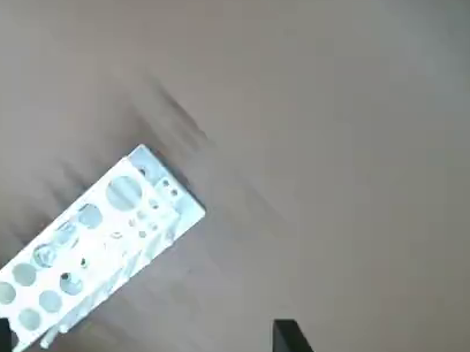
what sideways move puts the gripper in line with the rack at 83,242?
(A) 6.7 centimeters right
(B) 6.7 centimeters left
Answer:
B
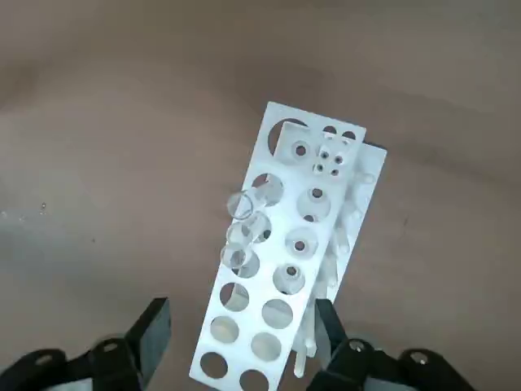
what sideways move puts the gripper in line with the rack at 286,217?
(A) 2.6 centimeters right
(B) 2.6 centimeters left
Answer:
A
